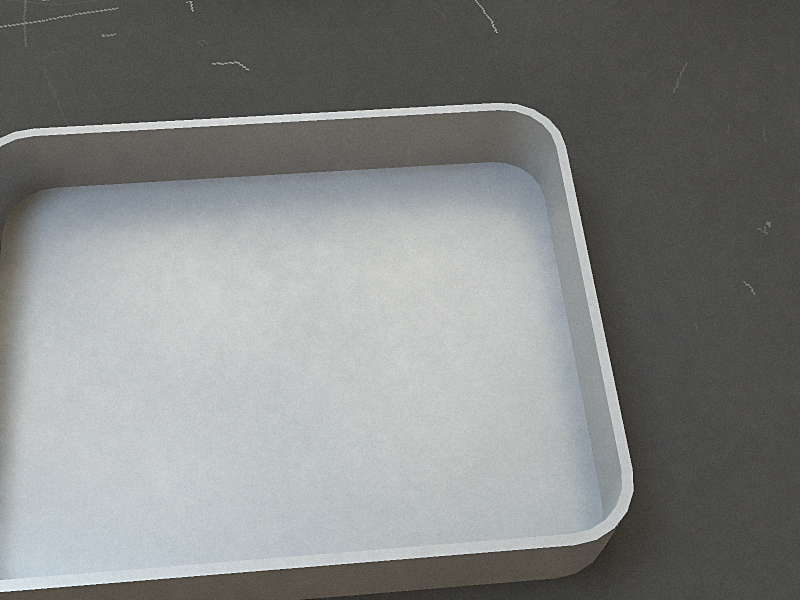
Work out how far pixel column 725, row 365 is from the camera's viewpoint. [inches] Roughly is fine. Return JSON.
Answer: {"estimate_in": 10}
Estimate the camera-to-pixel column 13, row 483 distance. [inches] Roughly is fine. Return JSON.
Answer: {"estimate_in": 9}
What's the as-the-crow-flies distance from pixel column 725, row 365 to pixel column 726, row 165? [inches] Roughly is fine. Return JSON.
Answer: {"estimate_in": 2}
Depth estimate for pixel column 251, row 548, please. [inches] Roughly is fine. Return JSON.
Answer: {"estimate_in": 8}
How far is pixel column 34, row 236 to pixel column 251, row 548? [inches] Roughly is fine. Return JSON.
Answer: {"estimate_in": 4}
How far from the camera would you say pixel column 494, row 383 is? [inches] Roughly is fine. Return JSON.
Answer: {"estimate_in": 9}
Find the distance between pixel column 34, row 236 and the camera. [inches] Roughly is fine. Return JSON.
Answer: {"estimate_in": 10}
